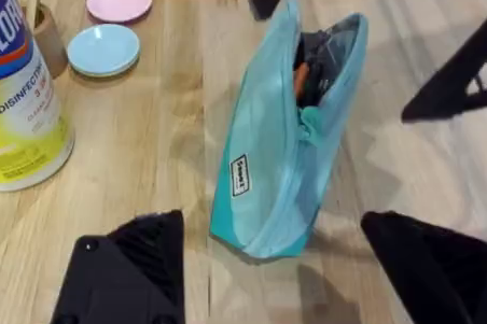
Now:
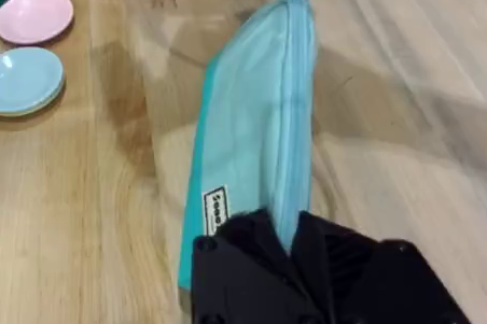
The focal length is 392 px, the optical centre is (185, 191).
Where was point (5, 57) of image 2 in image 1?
[96, 30]
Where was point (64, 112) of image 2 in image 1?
[135, 79]
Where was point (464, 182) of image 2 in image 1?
[458, 176]
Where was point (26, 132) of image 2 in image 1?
[104, 91]
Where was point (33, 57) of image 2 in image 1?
[117, 33]
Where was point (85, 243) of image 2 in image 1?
[142, 179]
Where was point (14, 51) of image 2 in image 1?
[102, 26]
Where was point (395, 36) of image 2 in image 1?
[422, 52]
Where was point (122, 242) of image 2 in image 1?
[171, 182]
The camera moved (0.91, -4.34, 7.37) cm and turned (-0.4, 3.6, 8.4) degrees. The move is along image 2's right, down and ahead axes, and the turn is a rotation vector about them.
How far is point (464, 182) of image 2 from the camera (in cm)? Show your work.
In image 1: (458, 176)
Lens distortion: small
Without the rotation = (458, 176) rotated by (0.4, -3.6, -8.4) degrees = (418, 138)
Disparity in x = 418 - 464 = -46 px
Pixels from centre = 418 - 185 = 233 px
Depth = (focal length · move right - pixels from centre · move ahead) / disparity = (392 · 0.91 - 233 · 7.37) / (-46) = (356.72 - 1717.21) / (-46) = -1360.49 / (-46) = 29.6 cm
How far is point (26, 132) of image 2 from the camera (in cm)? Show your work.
In image 1: (104, 91)
Lens distortion: small
Without the rotation = (104, 91) rotated by (0.4, -3.6, -8.4) degrees = (64, 101)
Disparity in x = 64 - 26 = 38 px
Pixels from centre = 64 - 185 = -121 px
Depth = (focal length · move right - pixels from centre · move ahead) / disparity = (392 · 0.91 - (-121) · 7.37) / 38 = (356.72 - (-891.77)) / 38 = 1248.49 / 38 = 32.9 cm
